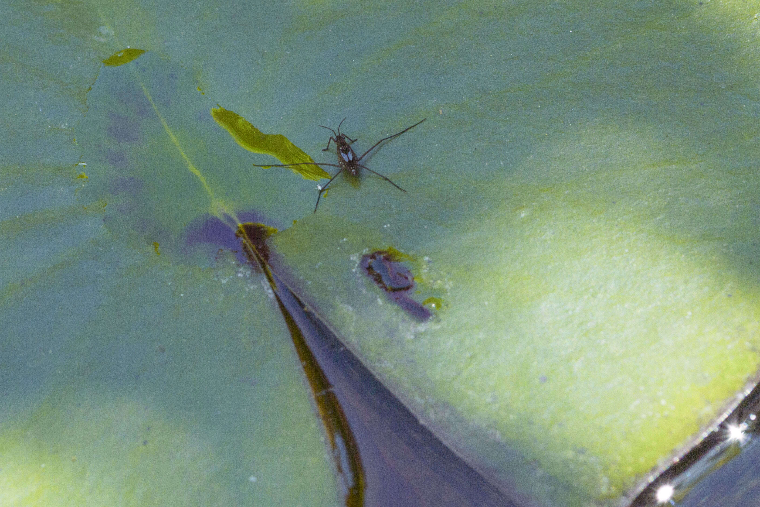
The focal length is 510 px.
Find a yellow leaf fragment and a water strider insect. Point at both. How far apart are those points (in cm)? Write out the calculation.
Yellow leaf fragment: at (267, 144), depth ≈ 6.9 cm
Water strider insect: at (344, 157), depth ≈ 6.6 cm
Offset in the image plane ≈ 1.1 cm
Depth offset = 6.9 - 6.6 = 0.3 cm
Total distance = √(offset in the image plane² + depth offset²) = √(1.1² + 0.3²) = 1.1 cm
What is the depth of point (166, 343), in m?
0.062
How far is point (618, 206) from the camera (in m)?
0.063
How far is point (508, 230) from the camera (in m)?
0.063
